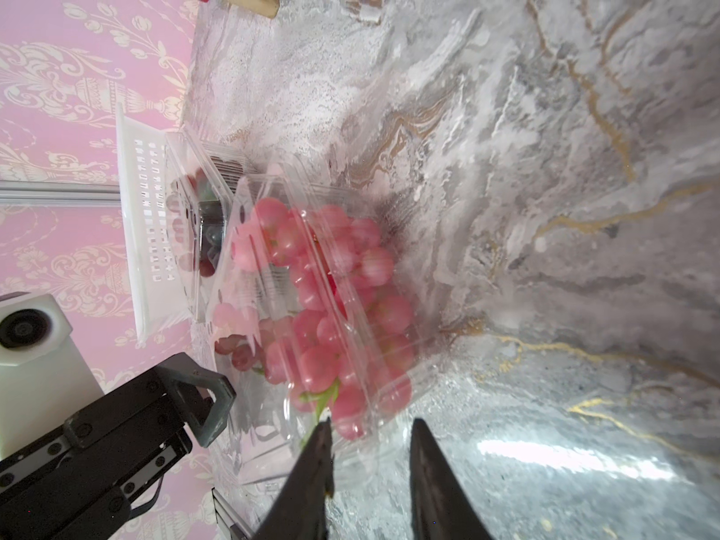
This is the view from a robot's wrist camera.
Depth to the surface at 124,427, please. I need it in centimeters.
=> Roughly 20.5 cm from the viewpoint.
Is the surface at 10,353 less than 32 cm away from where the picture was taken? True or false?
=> true
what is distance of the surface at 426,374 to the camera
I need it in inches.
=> 6.4 in from the camera.
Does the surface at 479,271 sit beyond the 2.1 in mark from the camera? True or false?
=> true
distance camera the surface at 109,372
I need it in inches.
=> About 28.0 in.
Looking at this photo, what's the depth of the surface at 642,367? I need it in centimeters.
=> Roughly 9.2 cm.
